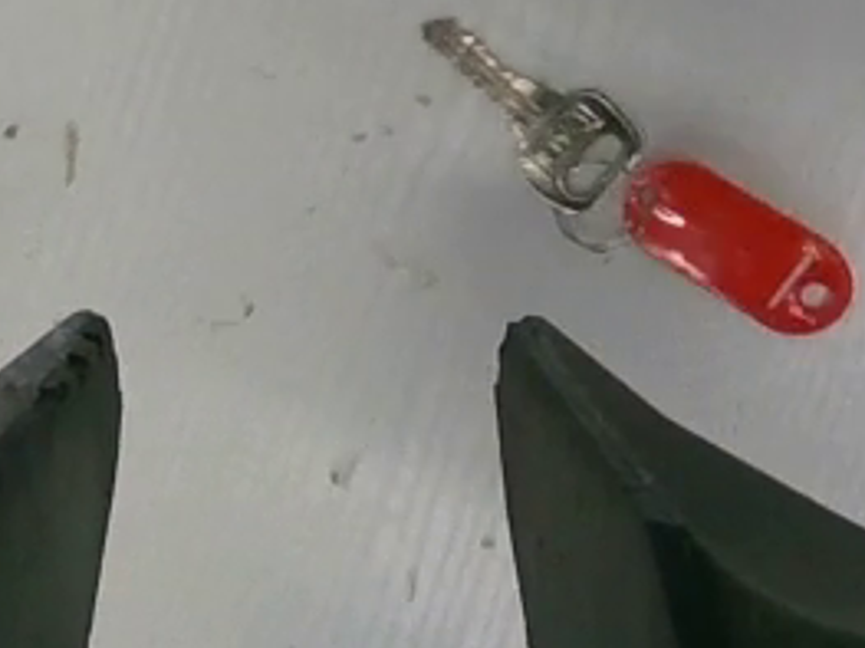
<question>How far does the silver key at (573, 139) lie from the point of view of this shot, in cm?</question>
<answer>27.1 centimeters</answer>
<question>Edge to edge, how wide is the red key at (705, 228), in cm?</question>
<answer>2.0 centimeters</answer>
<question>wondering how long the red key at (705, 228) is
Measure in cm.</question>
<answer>5.0 centimeters</answer>
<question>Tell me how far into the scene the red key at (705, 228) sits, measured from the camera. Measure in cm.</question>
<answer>25.7 centimeters</answer>
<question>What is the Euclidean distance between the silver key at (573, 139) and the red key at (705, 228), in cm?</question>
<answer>3.3 centimeters</answer>
